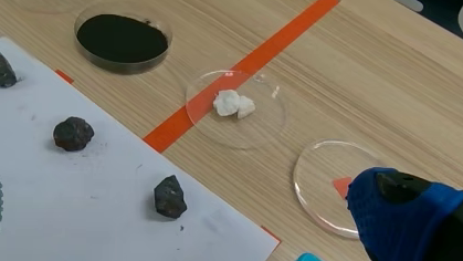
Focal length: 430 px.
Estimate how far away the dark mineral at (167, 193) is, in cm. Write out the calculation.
Actual size ≈ 2.8 cm
Endpoints: (164, 180), (173, 218)
Size in the image = √((173 - 164)² + (218 - 180)²) = 39 px
Distance = focal length × actual size / size in the image = 430 × 2.8 / 39 = 30.9 cm
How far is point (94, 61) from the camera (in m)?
0.384
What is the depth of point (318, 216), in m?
0.337
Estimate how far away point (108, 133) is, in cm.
34.5
